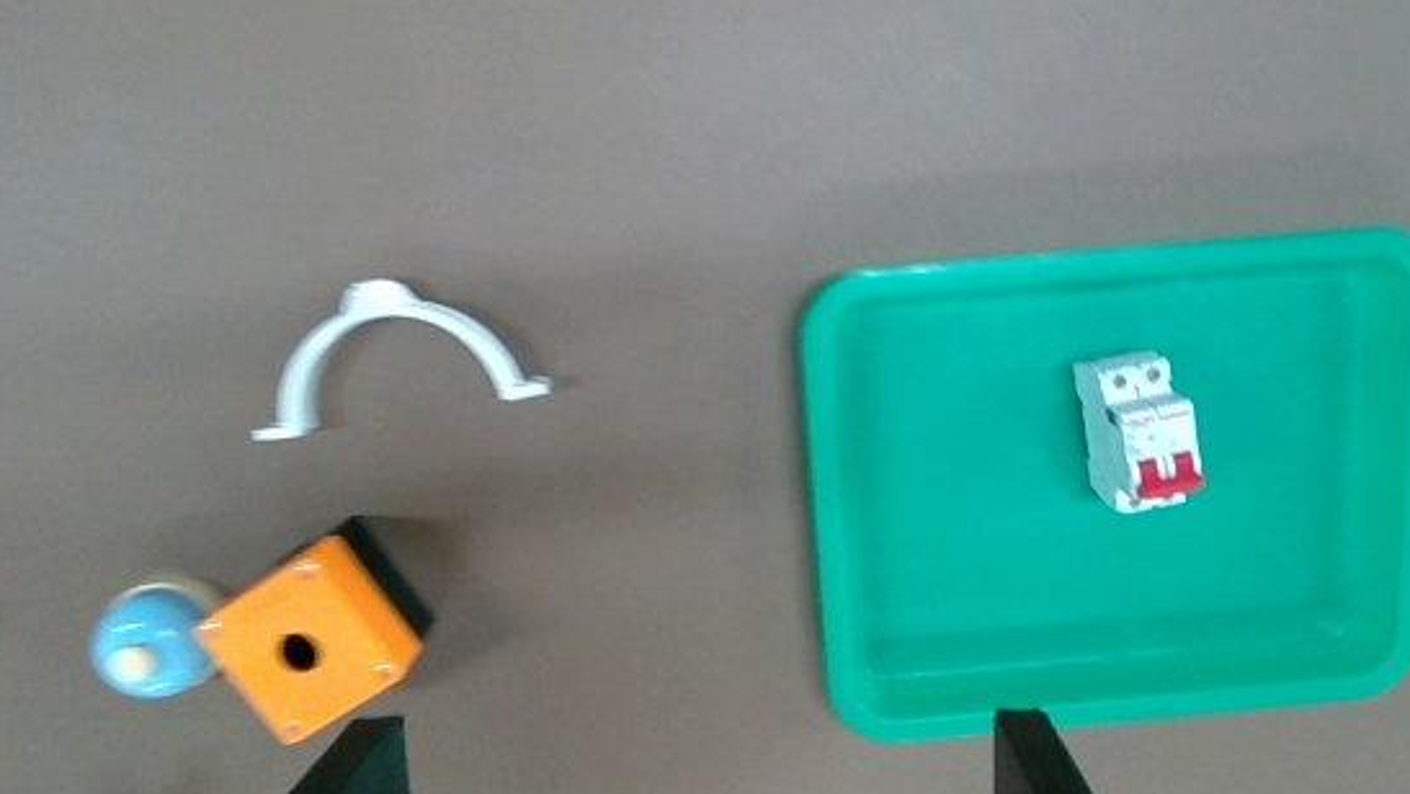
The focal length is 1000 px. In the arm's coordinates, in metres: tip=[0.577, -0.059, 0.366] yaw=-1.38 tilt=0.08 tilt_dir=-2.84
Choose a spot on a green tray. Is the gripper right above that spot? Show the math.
Green tray: pixel (980, 583)
Where the gripper would land: (732, 343)
Gap right in the image ≈ 0.137 m
Gap up in the image ≈ -0.140 m
Image right, in the arm's axes = (cos(yaw), sin(yaw)) = (cos(-1.38), sin(-1.38)) = (0.190, -0.982)
Image up, in the arm's axes = (-sin(yaw), cos(yaw)) = (0.982, 0.190)
Move = gap right × image right + gap up × image up = 0.137 × (0.190, -0.982) + (-0.140) × (0.982, 0.190) = (-0.111, -0.161) m
Target = tip + move = (0.577, -0.059) + (-0.111, -0.161) = (0.466, -0.220) m
Distance to move = √((-0.111)² + (-0.161)²) = 0.196 m
Lined up (within 0.02 m)? 0.196 ≥ 0.02, so no
